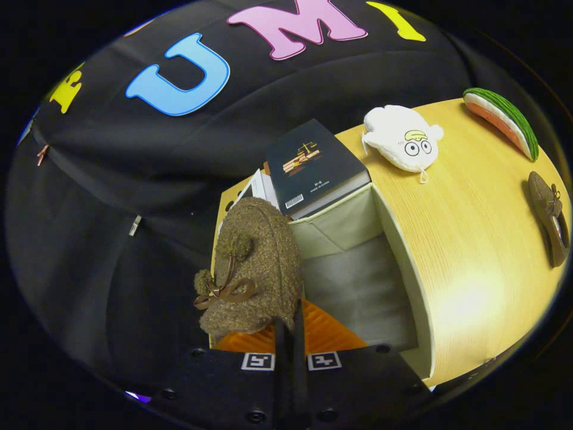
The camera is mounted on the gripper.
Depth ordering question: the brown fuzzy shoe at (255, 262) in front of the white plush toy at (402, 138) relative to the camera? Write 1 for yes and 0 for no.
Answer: 1
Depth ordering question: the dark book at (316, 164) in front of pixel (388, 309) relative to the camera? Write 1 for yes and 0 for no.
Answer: 0
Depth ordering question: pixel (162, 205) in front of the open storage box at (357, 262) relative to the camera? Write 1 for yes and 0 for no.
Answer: 0
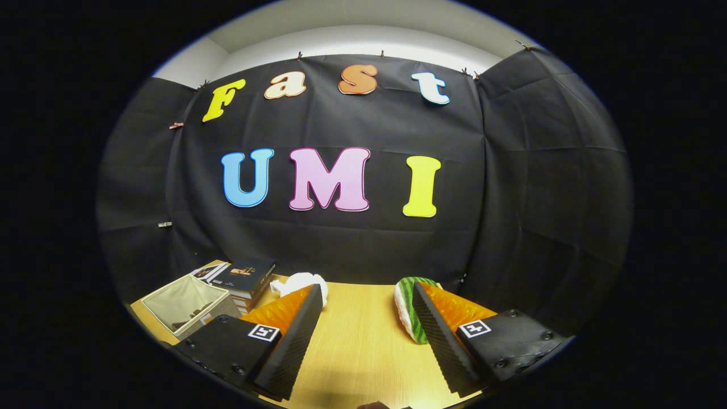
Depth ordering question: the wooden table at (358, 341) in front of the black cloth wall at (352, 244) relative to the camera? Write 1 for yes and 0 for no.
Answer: 1
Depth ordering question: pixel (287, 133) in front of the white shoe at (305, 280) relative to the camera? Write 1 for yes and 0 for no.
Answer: 0
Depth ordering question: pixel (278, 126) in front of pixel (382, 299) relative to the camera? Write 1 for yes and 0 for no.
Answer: 0
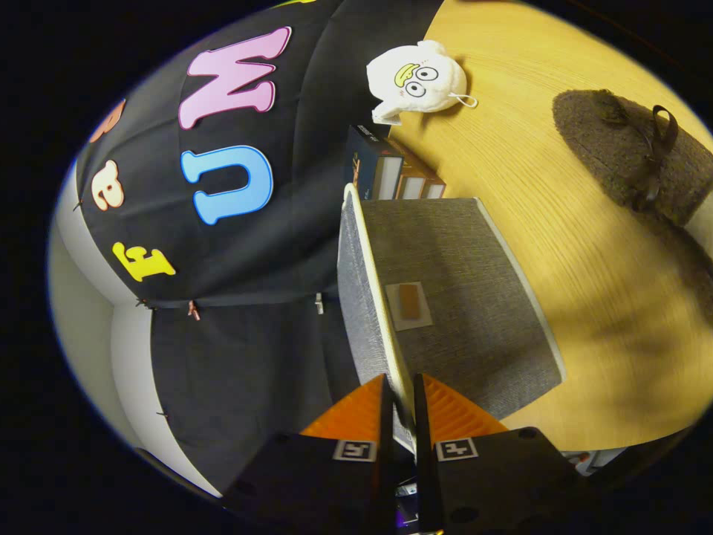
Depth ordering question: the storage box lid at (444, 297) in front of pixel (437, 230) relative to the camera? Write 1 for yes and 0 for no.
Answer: 1
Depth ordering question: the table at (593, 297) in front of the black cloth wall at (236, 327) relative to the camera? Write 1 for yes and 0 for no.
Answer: 1
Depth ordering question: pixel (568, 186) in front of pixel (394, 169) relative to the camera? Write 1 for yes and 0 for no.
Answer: 1
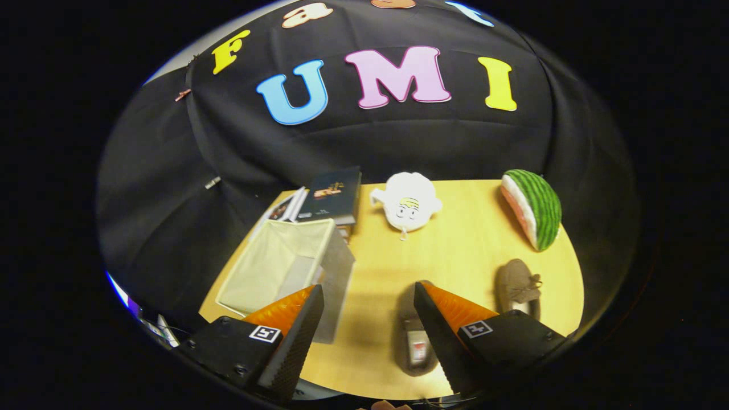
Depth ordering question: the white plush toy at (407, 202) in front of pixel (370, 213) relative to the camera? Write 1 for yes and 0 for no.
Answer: 1
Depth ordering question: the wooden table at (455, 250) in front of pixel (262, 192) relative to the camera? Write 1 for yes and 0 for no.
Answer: 1
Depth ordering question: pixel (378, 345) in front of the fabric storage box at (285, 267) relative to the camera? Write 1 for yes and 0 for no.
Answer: 1
